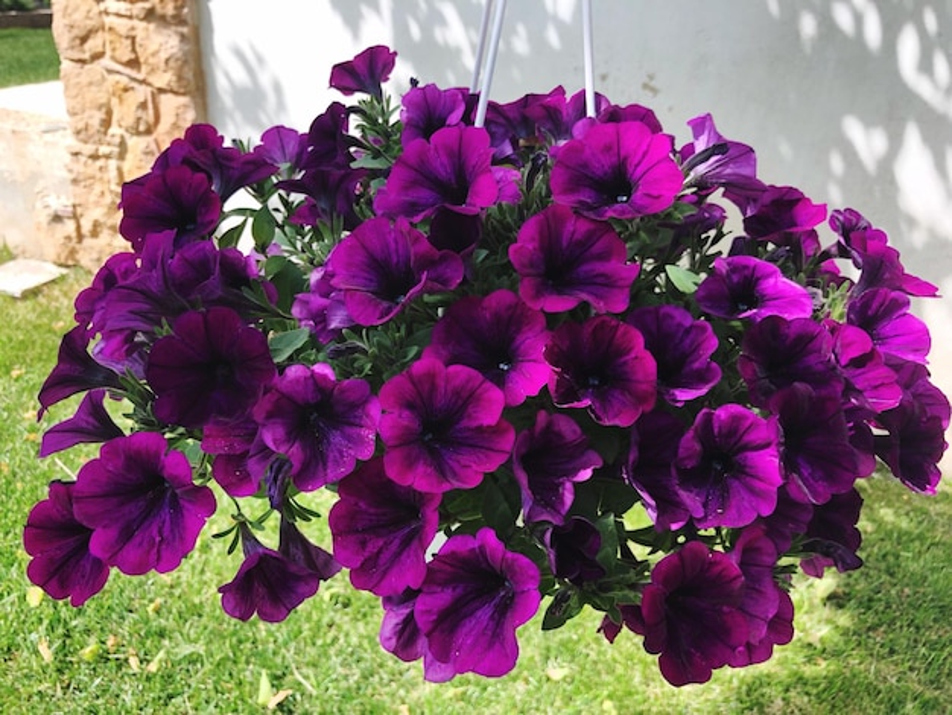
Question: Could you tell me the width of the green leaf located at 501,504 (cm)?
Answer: Approximately 2.1 cm.

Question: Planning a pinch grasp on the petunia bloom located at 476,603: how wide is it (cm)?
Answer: Approximately 7.3 cm.

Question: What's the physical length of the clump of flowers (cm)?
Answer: Approximately 49.5 cm.

